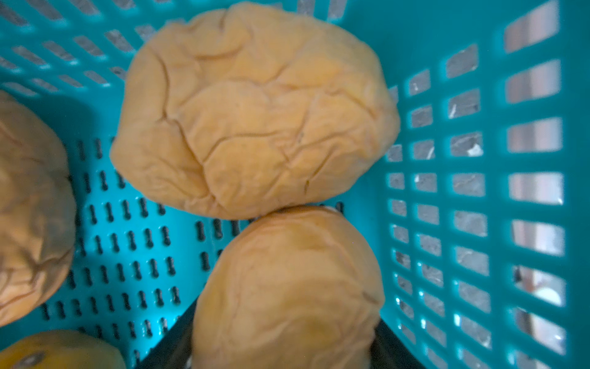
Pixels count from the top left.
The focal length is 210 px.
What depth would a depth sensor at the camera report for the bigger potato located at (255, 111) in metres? 0.053 metres.
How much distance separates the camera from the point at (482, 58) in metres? 0.051 metres.
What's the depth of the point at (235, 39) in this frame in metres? 0.053 metres.
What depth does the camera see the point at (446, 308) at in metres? 0.073 metres.
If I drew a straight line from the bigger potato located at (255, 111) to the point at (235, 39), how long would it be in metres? 0.018 metres.
